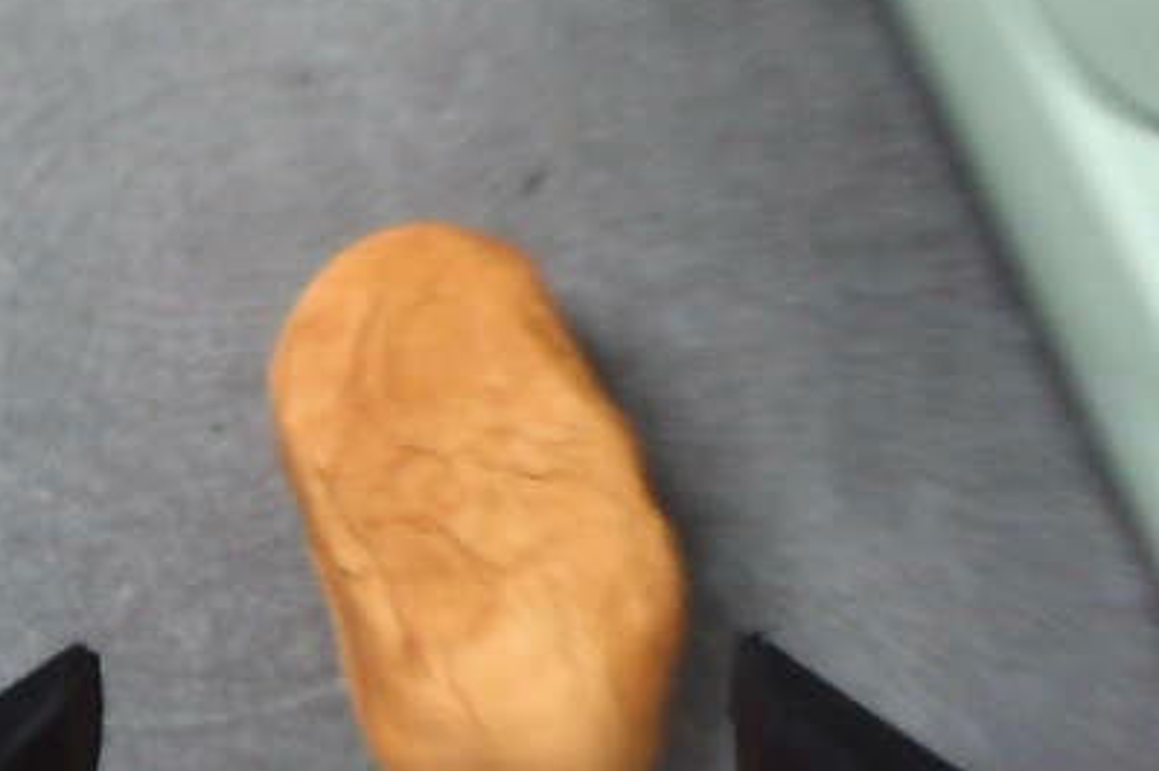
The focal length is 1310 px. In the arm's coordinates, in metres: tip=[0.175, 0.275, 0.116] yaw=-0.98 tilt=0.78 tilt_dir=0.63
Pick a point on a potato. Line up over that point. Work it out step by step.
Potato: pixel (496, 562)
Where the gripper would land: (430, 754)
Error right in the image: about 0.009 m
Error up in the image: about 0.024 m
Image right, in the arm's axes = (cos(yaw), sin(yaw)) = (cos(-0.98), sin(-0.98)) = (0.557, -0.830)
Image up, in the arm's axes = (-sin(yaw), cos(yaw)) = (0.830, 0.557)
Move = error right * image right + error up * image up = 0.009 * (0.557, -0.830) + 0.024 * (0.830, 0.557) = (0.025, 0.006) m
Target = tip + move = (0.175, 0.275) + (0.025, 0.006) = (0.200, 0.281) m
Length of the move = sqrt(0.025^2 + 0.006^2) = 0.026 m
Lined up before the move (within 0.02 m)? 0.026 >= 0.02, so no
